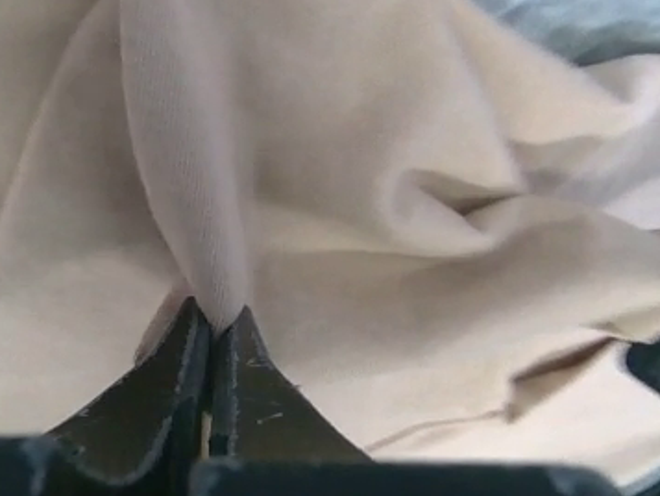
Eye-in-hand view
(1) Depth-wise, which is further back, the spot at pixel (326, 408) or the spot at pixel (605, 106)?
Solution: spot at pixel (326, 408)
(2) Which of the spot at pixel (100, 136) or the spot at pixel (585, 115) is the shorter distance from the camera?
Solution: spot at pixel (100, 136)
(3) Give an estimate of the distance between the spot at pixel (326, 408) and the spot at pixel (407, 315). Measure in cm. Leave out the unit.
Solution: 6.1
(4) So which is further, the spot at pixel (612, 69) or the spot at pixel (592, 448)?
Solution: spot at pixel (592, 448)
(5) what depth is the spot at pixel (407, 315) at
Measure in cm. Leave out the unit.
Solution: 18.6
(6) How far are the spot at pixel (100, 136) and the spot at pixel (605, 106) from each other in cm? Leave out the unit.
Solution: 13.1
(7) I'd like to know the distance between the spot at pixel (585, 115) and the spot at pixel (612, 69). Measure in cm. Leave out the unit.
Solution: 2.0
